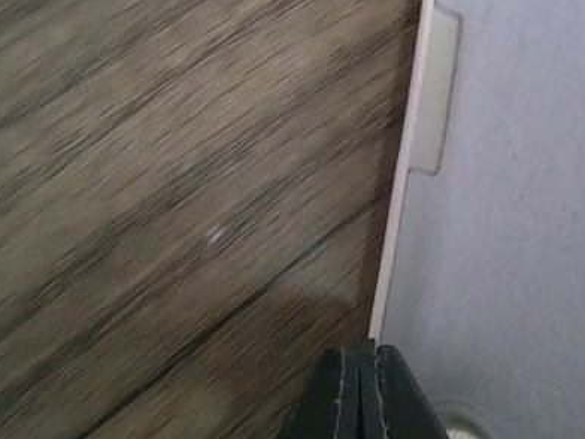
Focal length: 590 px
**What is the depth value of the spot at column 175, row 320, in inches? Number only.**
3.9

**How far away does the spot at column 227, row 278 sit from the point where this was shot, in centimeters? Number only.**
10.0

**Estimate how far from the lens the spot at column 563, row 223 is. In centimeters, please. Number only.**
10.3

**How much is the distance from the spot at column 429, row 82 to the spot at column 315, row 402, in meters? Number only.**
0.060

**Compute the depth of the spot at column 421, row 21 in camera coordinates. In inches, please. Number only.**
4.1

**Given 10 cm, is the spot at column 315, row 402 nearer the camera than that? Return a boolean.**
true

